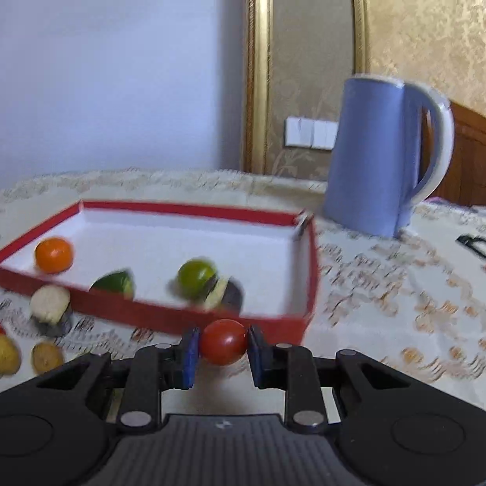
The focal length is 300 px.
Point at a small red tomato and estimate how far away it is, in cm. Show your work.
Location: (224, 341)
Edge pixels: (223, 319), (223, 365)
Apparent size = 365 - 319 = 46 px
Physical size ≈ 2.1 cm
Depth = focal length × physical size / apparent size = 300 × 2.1 / 46 = 13.7 cm
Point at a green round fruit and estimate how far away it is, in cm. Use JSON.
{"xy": [196, 277], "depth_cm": 23.6}
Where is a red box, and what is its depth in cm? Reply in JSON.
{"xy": [151, 304], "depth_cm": 19.3}
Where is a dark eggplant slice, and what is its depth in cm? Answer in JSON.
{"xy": [226, 293], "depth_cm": 21.7}
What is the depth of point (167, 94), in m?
0.848
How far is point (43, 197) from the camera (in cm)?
53.3
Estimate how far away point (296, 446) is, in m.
0.048
